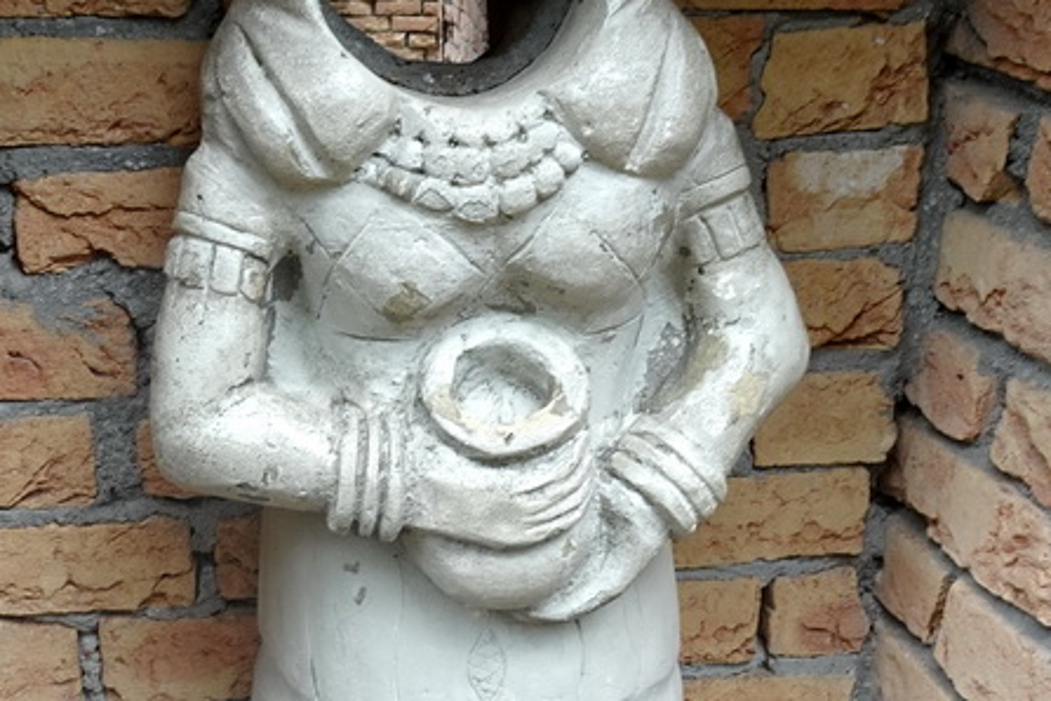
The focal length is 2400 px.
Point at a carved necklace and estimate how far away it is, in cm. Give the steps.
Location: (476, 163)
Edges: (356, 172), (584, 156)
Span in pixels = √((584 − 356)² + (172 − 156)²) = 229 px
Actual span ≈ 17.1 cm
Depth = focal length × actual span ÷ span in pixels = 2400 × 17.1 ÷ 229 = 179.2 cm
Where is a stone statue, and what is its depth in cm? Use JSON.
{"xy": [471, 589], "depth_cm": 184.5}
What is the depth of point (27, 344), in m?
2.08
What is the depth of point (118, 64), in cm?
200.4
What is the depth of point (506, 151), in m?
1.78
